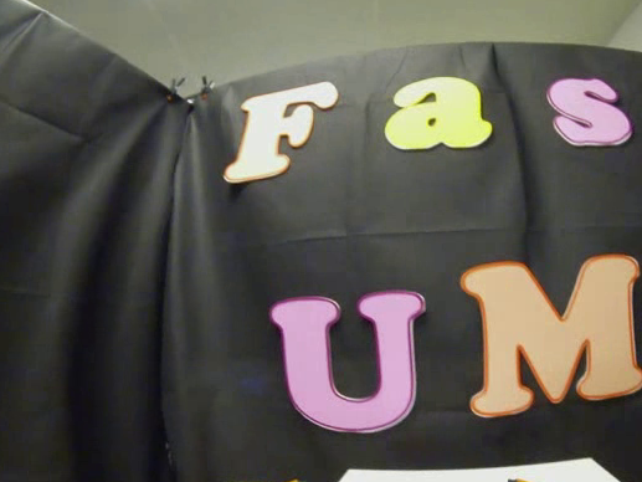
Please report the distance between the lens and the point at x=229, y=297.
roughly 82.5 cm
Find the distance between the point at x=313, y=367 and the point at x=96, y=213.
roughly 58.5 cm
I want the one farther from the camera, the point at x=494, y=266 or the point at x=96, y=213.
the point at x=96, y=213
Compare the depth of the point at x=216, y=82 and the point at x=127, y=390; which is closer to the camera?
the point at x=127, y=390
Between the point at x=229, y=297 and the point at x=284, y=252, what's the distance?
roughly 16.2 cm
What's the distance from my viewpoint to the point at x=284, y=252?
roughly 81.5 cm
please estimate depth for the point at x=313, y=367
roughly 71.4 cm
